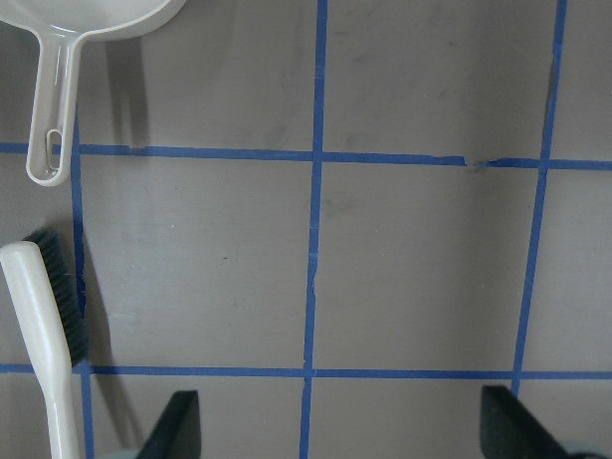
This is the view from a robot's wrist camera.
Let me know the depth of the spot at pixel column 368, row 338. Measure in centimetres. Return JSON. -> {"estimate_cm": 51.0}
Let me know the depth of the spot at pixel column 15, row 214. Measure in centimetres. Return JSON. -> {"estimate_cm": 47.3}
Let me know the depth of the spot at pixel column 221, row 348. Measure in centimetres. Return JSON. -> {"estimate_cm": 50.7}
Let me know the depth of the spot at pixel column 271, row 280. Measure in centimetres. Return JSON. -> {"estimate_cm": 49.5}
